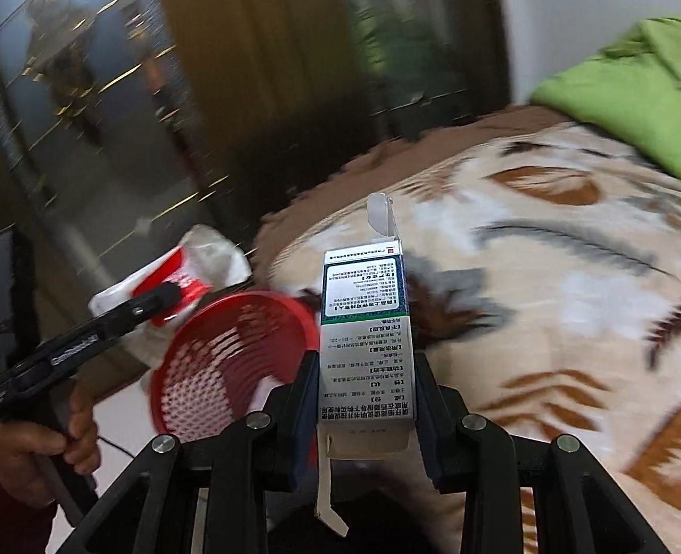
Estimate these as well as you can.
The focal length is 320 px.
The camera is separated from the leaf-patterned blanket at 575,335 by 20.4 centimeters.
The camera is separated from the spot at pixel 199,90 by 56.7 centimeters.
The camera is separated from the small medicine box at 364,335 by 11.0 centimeters.
